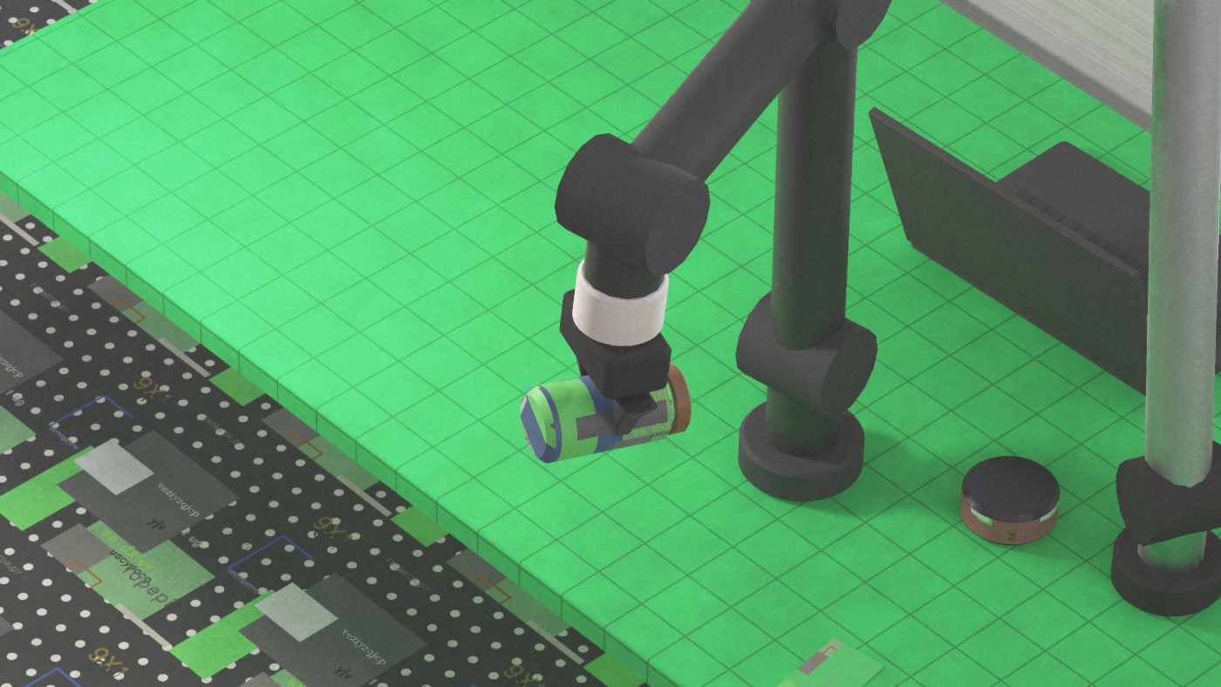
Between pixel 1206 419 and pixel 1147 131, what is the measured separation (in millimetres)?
730

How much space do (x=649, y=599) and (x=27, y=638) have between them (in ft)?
3.491

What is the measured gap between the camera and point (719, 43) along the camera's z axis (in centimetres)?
417.3

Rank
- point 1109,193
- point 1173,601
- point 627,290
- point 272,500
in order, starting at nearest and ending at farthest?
point 627,290
point 1173,601
point 1109,193
point 272,500

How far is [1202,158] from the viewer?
420.8 centimetres

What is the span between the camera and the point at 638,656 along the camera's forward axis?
14.429ft

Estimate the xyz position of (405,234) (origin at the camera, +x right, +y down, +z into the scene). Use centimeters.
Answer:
(-18.9, -10.0, 481.3)

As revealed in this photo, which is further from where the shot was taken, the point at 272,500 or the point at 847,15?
the point at 272,500

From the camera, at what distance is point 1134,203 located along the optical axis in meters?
4.849

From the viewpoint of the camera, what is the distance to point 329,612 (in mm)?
5340

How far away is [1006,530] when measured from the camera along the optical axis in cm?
449.0

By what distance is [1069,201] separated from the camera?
4849mm

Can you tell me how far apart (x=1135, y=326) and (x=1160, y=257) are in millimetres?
298

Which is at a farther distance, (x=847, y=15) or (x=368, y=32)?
(x=368, y=32)

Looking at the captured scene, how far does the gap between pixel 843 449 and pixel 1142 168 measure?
536 millimetres

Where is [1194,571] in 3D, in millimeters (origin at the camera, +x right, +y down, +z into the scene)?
(496, 194, 4434)

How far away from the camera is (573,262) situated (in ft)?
15.705

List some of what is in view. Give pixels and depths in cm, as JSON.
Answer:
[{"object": "jar", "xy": [590, 418], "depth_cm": 421.1}, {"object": "laptop", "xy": [1034, 243], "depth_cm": 459.2}]
